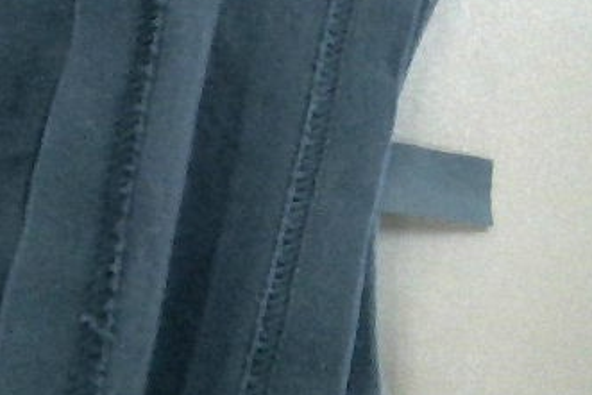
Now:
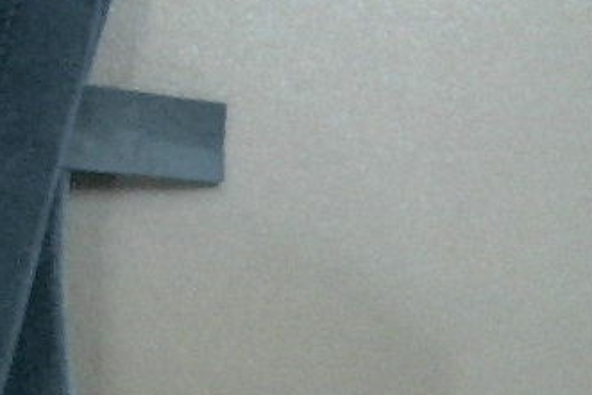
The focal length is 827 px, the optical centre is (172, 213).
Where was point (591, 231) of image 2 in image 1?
out of view
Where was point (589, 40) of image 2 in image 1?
out of view
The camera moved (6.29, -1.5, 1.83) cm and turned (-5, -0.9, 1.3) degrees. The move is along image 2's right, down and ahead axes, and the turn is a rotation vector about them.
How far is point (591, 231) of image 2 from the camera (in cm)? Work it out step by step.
Match in image 1: out of view, so can't triangulate
Depth ~ 18.5 cm
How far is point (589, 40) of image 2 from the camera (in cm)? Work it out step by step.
Match in image 1: out of view, so can't triangulate
Depth ~ 18.6 cm
